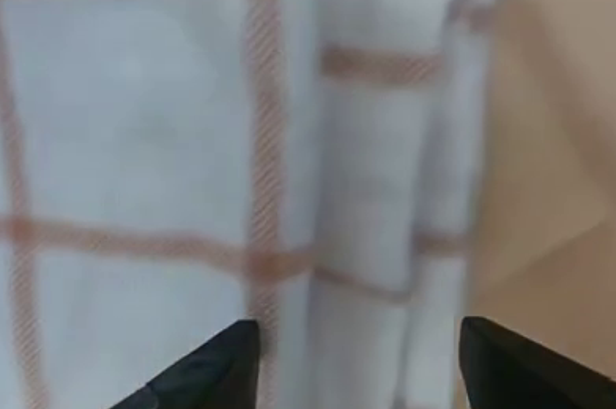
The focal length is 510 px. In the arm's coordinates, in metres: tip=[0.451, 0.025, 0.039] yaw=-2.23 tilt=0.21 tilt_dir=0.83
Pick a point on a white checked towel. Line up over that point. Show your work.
White checked towel: at (169, 150)
Going straight down, the gripper lands at: (374, 295)
Gap right in the picture ≈ -0.044 m
Gap up in the picture ≈ 0.039 m
Picture right, in the arm's axes = (cos(yaw), sin(yaw)) = (cos(-2.23), sin(-2.23)) = (-0.612, -0.790)
Picture up, in the arm's axes = (-sin(yaw), cos(yaw)) = (0.790, -0.612)
Move = gap right * picture right + gap up * picture up = -0.044 * (-0.612, -0.790) + 0.039 * (0.790, -0.612) = (0.058, 0.011) m
Goal = tip + move = (0.451, 0.025) + (0.058, 0.011) = (0.509, 0.036) m
Distance to move = sqrt(0.058^2 + 0.011^2) = 0.059 m
Lined up before moving (within 0.02 m)? 0.059 >= 0.02, so no
